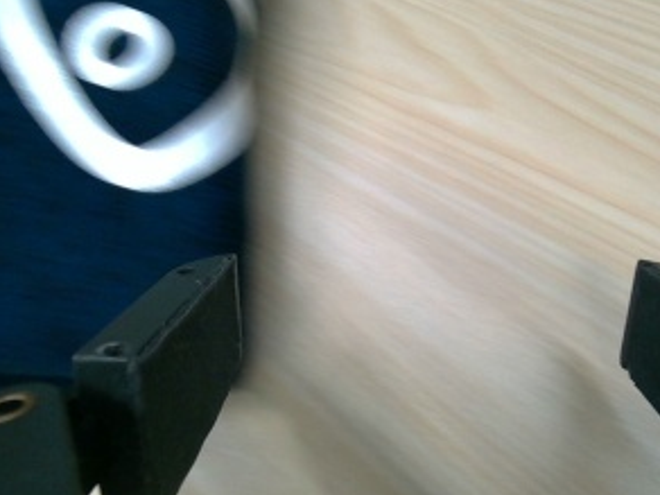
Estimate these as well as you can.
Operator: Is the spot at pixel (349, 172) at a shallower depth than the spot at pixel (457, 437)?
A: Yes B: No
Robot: B
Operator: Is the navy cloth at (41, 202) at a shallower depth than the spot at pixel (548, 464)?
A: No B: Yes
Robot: A
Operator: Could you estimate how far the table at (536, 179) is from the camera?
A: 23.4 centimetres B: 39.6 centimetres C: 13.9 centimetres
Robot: C
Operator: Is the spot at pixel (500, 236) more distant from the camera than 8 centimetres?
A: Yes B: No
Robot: A
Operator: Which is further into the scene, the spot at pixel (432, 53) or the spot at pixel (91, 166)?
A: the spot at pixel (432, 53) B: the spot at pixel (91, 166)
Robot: A
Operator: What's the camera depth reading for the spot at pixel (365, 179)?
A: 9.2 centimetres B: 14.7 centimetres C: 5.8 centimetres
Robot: B
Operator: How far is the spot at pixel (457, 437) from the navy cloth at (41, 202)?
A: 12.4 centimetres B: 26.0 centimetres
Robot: A
